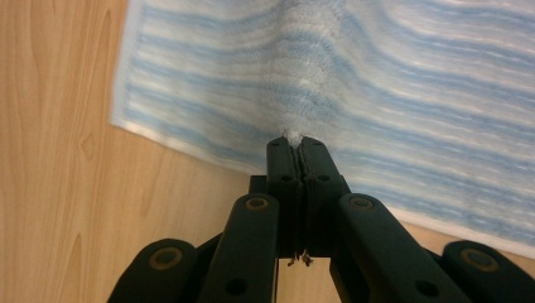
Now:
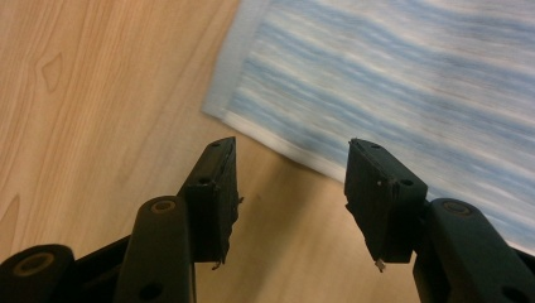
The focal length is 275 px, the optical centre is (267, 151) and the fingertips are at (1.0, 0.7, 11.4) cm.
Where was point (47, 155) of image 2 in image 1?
[93, 203]
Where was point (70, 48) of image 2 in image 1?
[96, 128]
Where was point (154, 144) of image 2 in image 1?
[161, 185]
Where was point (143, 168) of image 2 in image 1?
[156, 203]
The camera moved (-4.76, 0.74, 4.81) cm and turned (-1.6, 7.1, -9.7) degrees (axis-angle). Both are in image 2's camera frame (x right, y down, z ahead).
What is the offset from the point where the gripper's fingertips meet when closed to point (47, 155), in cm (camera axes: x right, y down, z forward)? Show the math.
Same point in image 1: (93, 203)
Lens distortion: small
Without the rotation = (93, 203) rotated by (1.6, -7.1, 9.7) degrees = (35, 164)
Shift in x = 35 - 47 = -12 px
Pixels from centre = 35 - 267 = -232 px
Depth = (focal length * move right - pixels from centre * move ahead) / shift = (275 * (-4.76) - (-232) * 4.81) / (-12) = (-1309 - (-1115.92)) / (-12) = -193.08 / (-12) = 16.1 cm
Right of the camera ≈ -13.0 cm
Down from the camera ≈ 0.2 cm
From the fingertips = (right, down, depth) - fingertips = (-13.0, 0.2, 16.1) - (1.0, 0.7, 11.4) = (-14.0, -0.5, 4.7) cm
Between the fingers? no
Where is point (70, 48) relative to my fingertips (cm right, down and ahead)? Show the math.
Same point in image 1: (96, 128)
Lens distortion: small
Without the rotation = (96, 128) rotated by (1.6, -7.1, 9.7) degrees = (52, 84)
Shift in y = 84 - 48 = 36 px
Pixels from centre = 84 - 151 = -67 px
Depth = (focal length * move down - pixels from centre * move ahead) / shift = (275 * 0.74 - (-67) * 4.81) / 36 = (203.5 - (-322.27)) / 36 = 525.77 / 36 = 14.6 cm
Right of the camera = (x - centre x) * depth / focal length = (70 - 267) * 14.6 / 275 = -10.5 cm
Down from the camera = (y - centre y) * depth / focal length = (48 - 151) * 14.6 / 275 = -5.5 cm
From the fingertips = (right, down, depth) - fingertips = (-10.5, -5.5, 14.6) - (1.0, 0.7, 11.4) = (-11.5, -6.2, 3.2) cm
Between the fingers? no
